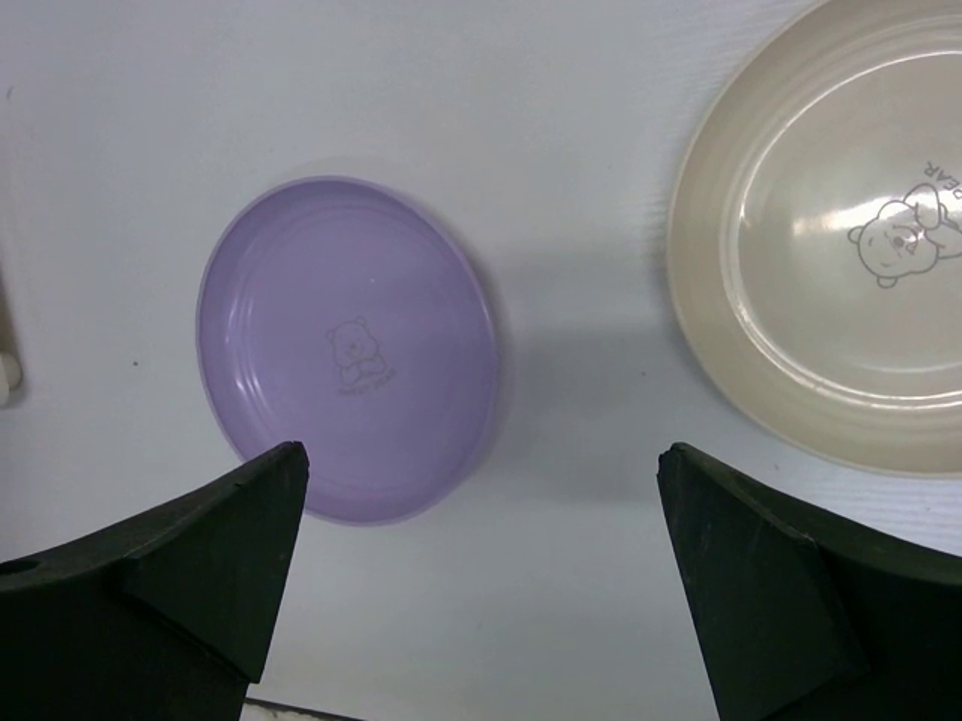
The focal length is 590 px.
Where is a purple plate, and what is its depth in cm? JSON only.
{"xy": [346, 329], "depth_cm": 34.9}
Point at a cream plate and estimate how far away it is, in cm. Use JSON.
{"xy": [816, 232], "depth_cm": 25.5}
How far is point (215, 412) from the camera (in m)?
0.370
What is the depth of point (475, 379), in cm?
32.4
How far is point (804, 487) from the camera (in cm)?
28.0
